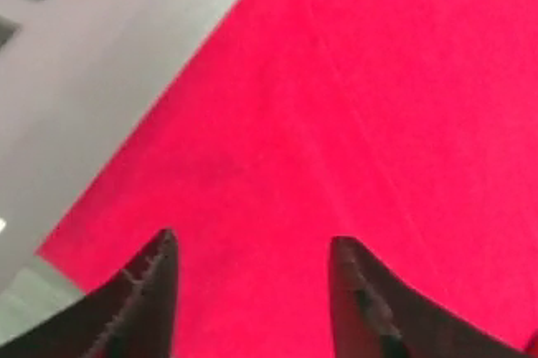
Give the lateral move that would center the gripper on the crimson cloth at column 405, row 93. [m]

Just about 0.065 m to the right.

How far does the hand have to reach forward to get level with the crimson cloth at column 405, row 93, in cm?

Still 13.2 cm.

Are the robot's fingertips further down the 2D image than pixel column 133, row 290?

No.

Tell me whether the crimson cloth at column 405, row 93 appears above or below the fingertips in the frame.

In the frame, the crimson cloth at column 405, row 93 is above the fingertips.

